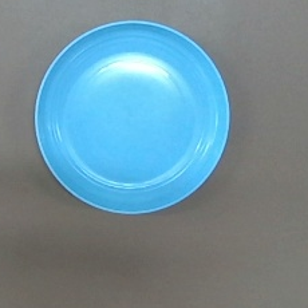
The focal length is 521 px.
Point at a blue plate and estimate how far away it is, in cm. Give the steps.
Pixel: (130, 117)
Endpoints: (34, 118), (229, 118)
Size in pixels = 229 - 34 = 195 px
Physical size ≈ 19.8 cm
Depth = focal length × physical size / size in pixels = 521 × 19.8 / 195 = 52.9 cm
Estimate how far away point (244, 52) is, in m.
0.540
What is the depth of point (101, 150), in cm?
54.7
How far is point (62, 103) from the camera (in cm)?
53.5
